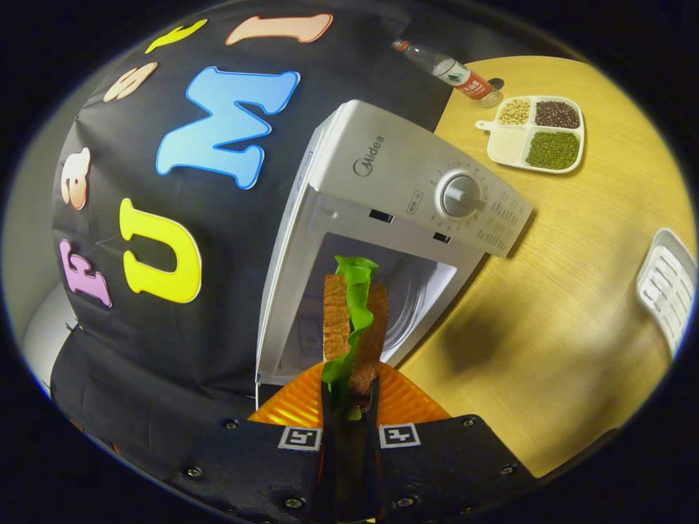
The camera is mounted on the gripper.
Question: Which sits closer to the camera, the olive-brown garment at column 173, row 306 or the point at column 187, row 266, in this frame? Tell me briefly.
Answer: There isn't an olive-brown garment in this view.

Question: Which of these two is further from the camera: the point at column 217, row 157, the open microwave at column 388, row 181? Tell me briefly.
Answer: The point at column 217, row 157 lies farther out.

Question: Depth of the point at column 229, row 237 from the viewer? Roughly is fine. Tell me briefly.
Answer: Roughly 49 cm from the viewpoint.

